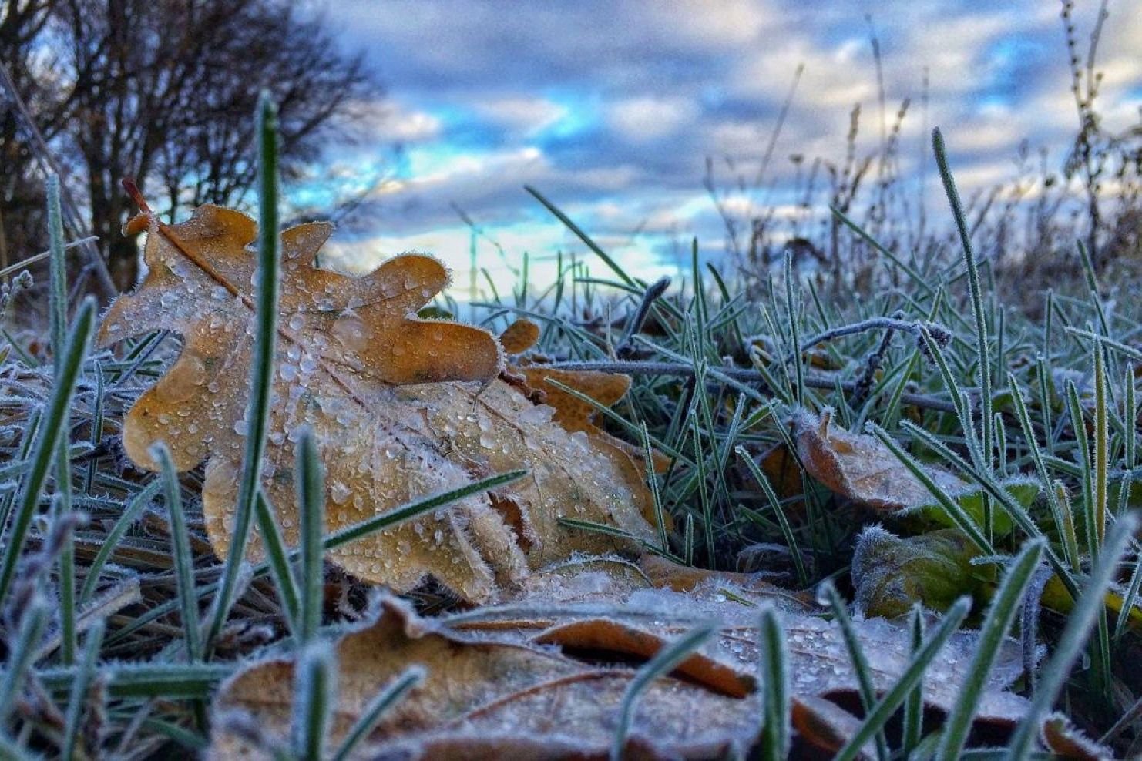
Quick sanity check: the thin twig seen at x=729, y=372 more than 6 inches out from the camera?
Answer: Yes
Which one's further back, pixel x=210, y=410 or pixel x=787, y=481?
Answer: Pixel x=787, y=481
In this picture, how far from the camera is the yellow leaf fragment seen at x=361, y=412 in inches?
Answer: 7.7 inches
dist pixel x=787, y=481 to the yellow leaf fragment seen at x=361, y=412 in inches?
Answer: 3.9 inches
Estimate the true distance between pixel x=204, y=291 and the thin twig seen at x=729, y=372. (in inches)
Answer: 4.8 inches
